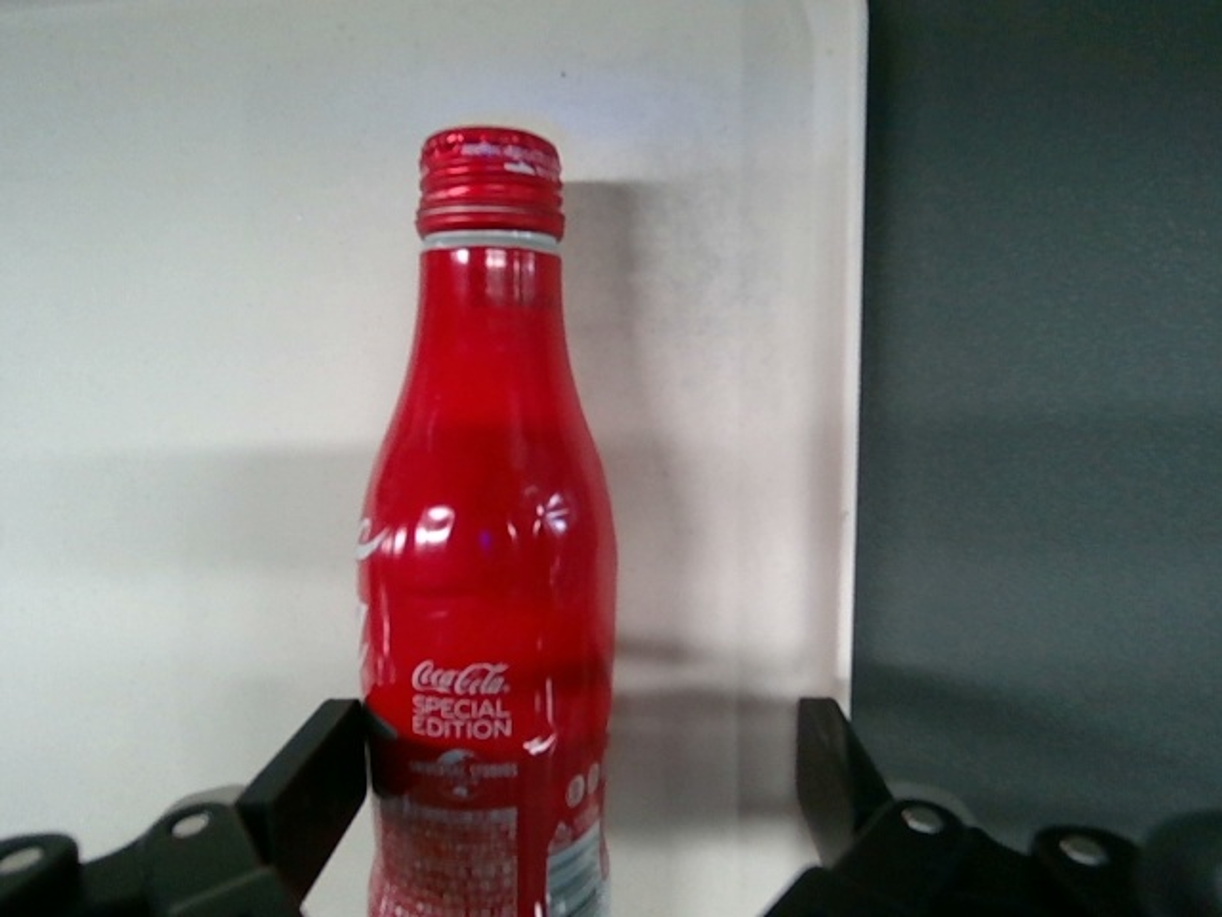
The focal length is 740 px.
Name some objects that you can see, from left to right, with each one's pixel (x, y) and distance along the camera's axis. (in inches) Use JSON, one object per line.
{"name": "white plastic tray", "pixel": [207, 239], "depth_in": 7.5}
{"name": "red bottle", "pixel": [485, 545], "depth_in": 5.0}

